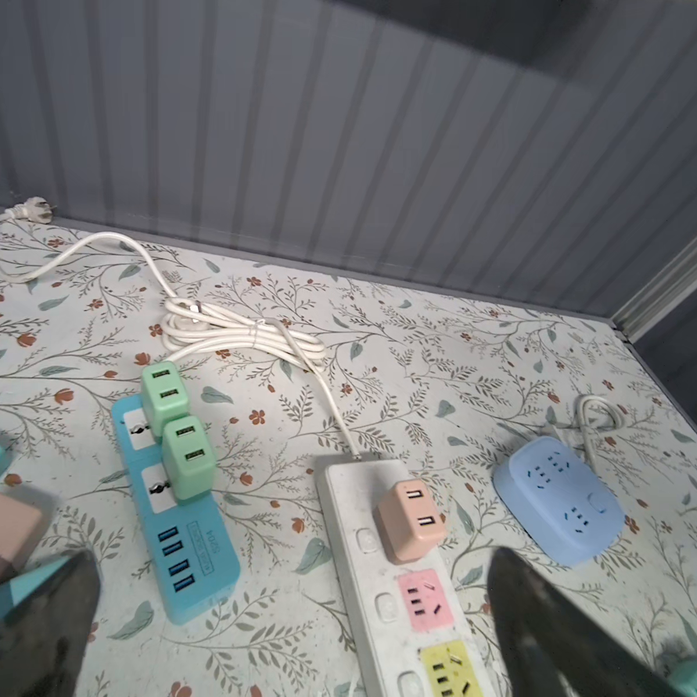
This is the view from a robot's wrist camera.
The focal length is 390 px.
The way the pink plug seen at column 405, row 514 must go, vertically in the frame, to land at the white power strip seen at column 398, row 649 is down.
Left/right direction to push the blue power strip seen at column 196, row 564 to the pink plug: right.
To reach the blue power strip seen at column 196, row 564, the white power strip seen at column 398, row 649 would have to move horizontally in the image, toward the left.
